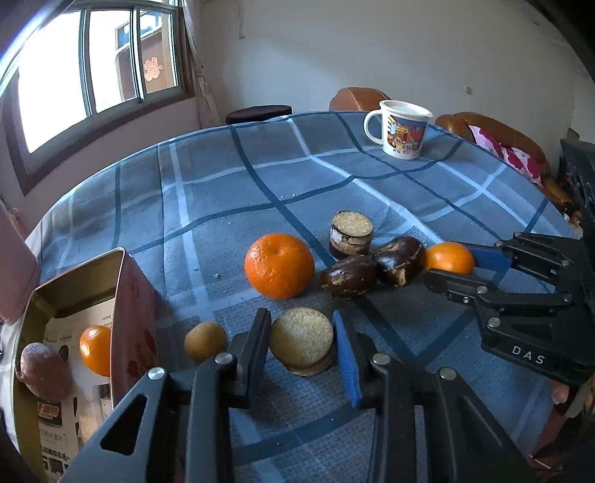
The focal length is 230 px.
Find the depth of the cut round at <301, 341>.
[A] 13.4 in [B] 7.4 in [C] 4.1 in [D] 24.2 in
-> C
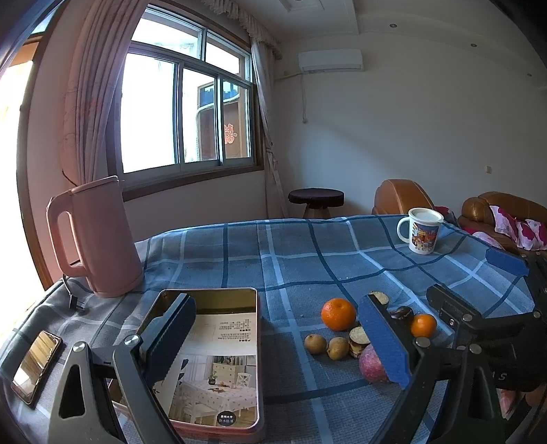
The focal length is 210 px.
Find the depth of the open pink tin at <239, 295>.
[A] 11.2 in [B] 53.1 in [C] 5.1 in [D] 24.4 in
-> A
